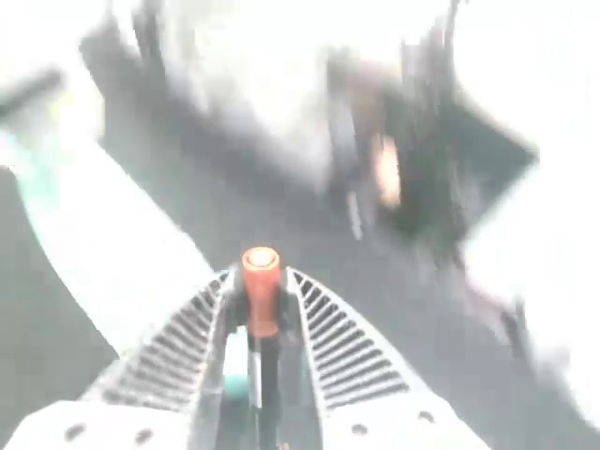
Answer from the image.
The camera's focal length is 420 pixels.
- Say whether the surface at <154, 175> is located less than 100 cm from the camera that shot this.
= yes
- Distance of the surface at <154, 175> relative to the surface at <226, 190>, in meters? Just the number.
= 0.093
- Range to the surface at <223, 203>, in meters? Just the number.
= 0.547
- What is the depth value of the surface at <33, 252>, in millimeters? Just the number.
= 396
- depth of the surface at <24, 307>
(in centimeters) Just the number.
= 35.3
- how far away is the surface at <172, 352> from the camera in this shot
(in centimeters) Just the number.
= 9.4
